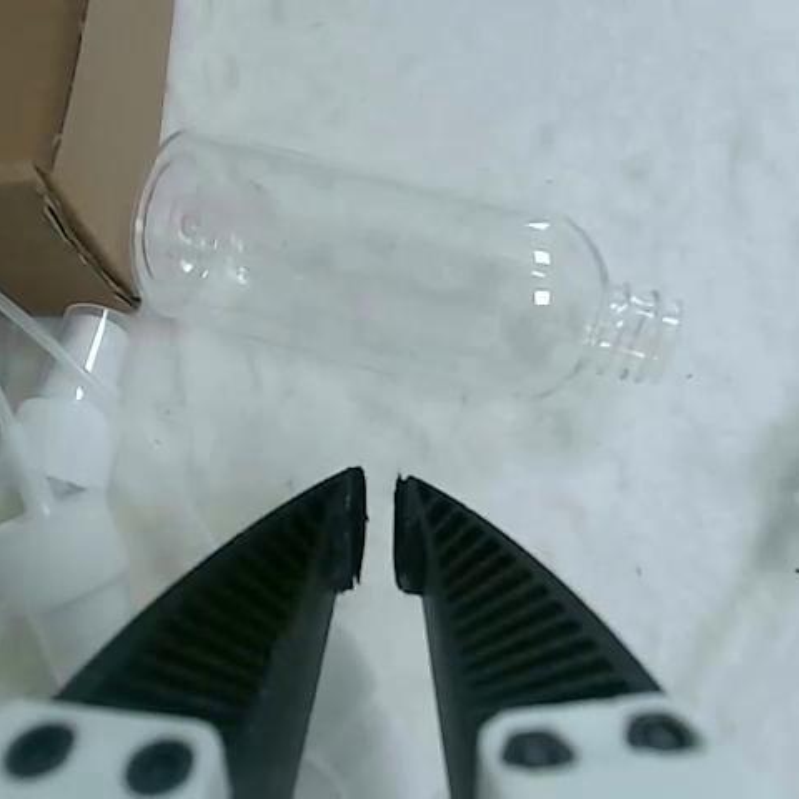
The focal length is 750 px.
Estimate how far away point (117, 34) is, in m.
0.18
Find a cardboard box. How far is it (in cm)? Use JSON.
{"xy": [24, 107], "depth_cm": 15.3}
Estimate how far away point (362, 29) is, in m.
0.21
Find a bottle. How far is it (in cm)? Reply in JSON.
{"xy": [280, 248], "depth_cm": 19.0}
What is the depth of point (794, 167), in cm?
19.7
